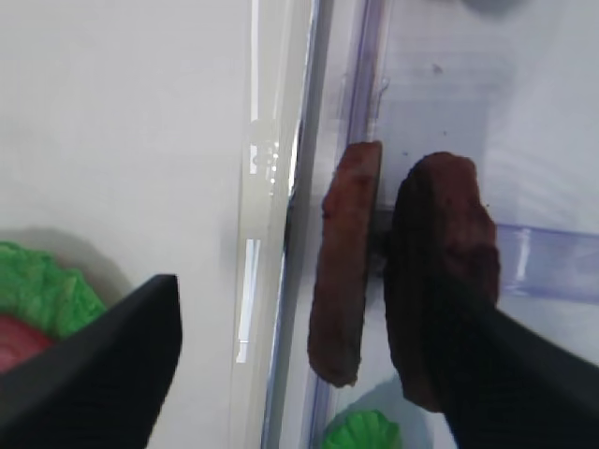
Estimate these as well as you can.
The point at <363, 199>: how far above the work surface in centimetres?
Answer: It's 8.4cm up.
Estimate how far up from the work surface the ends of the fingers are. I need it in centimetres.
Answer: The drop is 9.8cm.
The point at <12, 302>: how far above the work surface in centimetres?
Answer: It's 2.1cm up.
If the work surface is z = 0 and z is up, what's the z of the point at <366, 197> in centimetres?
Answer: Its height is 8.4cm.
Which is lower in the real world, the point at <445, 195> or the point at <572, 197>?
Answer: The point at <572, 197> is lower.
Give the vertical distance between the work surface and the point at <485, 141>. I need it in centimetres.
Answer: It's 0.0cm up.
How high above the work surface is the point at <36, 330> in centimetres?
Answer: Its height is 2.6cm.
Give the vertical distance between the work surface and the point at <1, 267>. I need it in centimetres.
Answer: It's 2.2cm up.
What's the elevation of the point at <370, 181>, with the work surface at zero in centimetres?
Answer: Its height is 7.8cm.
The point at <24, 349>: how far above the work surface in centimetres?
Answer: Its height is 3.1cm.
